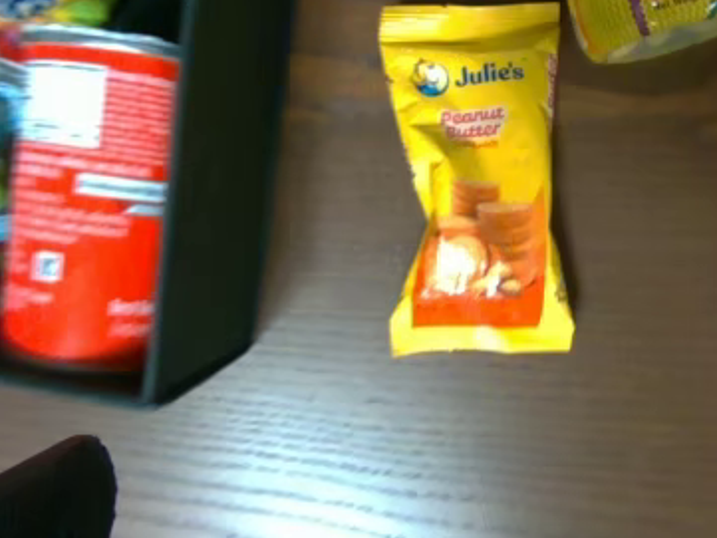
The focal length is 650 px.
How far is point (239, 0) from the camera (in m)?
0.198
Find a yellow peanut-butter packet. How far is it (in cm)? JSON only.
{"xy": [467, 54], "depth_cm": 22.3}
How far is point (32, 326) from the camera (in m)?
0.191
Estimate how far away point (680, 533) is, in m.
0.245
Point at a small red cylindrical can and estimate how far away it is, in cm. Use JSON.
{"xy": [102, 74], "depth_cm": 18.4}
